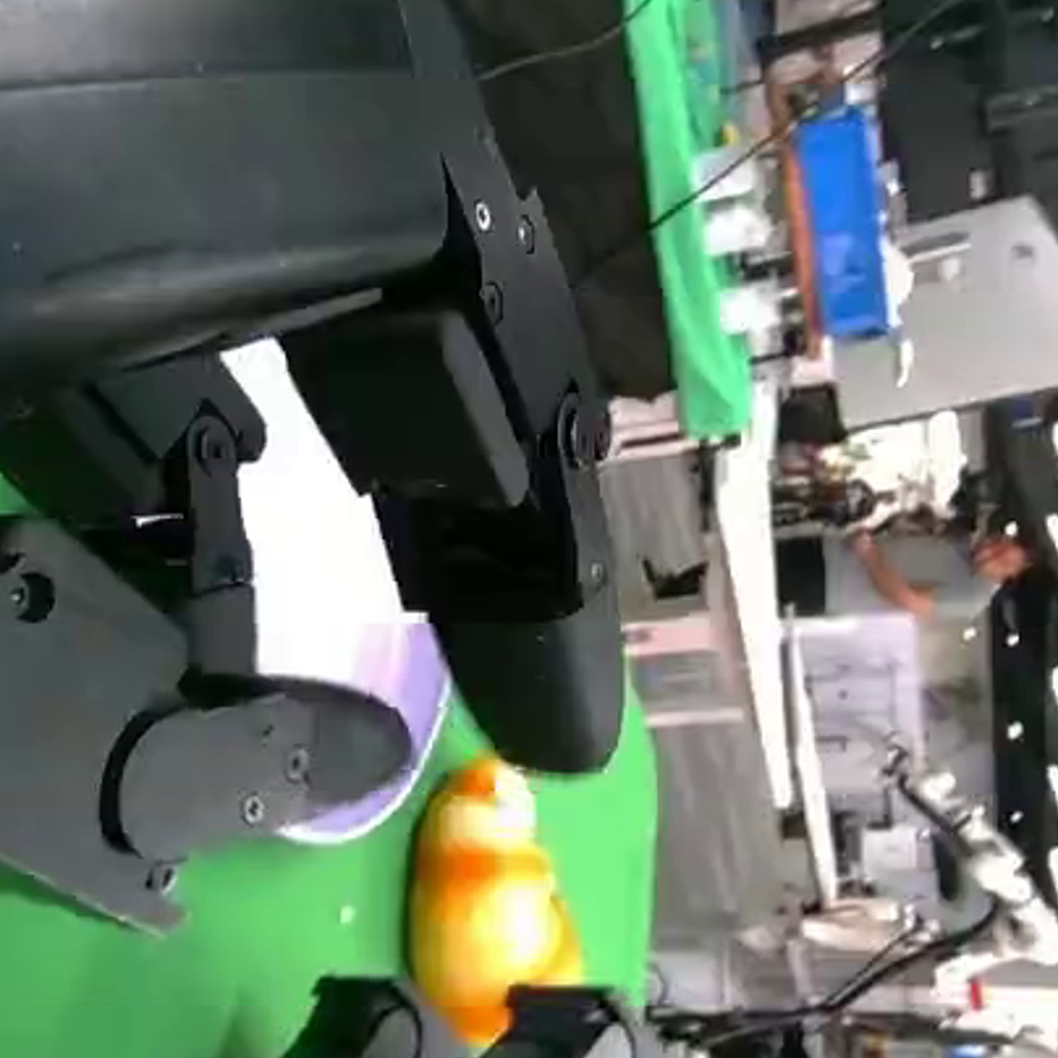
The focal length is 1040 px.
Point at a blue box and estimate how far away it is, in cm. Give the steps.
Location: (839, 223)
Edges: (831, 109), (858, 335)
Size in pixels = √((858 − 831)² + (335 − 109)²) = 228 px
Actual size ≈ 25.2 cm
Distance from the camera = focal length × actual size / size in pixels = 1040 × 25.2 / 228 = 114.9 cm
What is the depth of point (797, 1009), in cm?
280.7
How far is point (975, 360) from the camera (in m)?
1.40
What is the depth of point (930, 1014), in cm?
289.0
